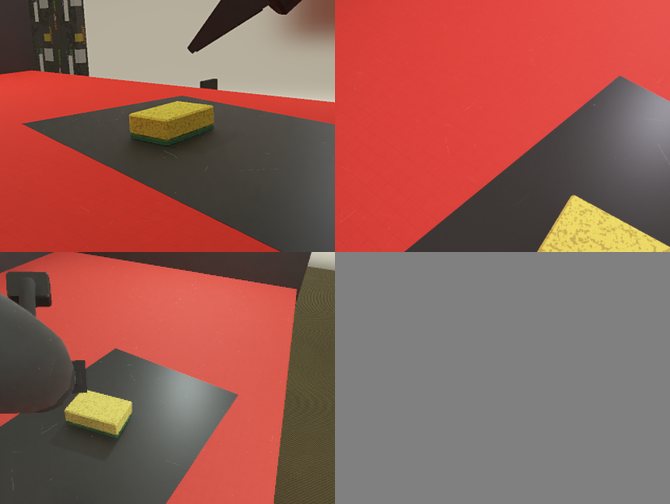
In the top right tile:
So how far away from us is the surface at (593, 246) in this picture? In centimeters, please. Approx. 20.6 cm.
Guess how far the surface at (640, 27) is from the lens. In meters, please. Approx. 0.424 m.
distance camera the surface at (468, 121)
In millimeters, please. Approx. 333 mm.
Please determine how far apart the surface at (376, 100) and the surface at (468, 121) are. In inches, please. Approx. 4.7 in.
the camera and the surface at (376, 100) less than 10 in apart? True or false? False.
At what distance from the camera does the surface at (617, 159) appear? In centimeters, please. Approx. 28.5 cm.
